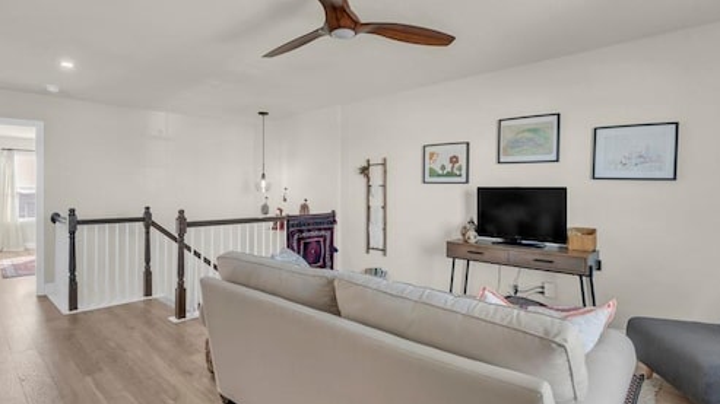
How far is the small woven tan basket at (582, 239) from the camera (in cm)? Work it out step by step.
Opposite edges: (566, 239), (597, 239)
Physical size ≈ 25.0 cm
Size in pixels = 597 − 566 = 31 px
Focal length ≈ 390 px
Depth = focal length × physical size ÷ size in pixels = 390 × 25.0 ÷ 31 = 314.5 cm
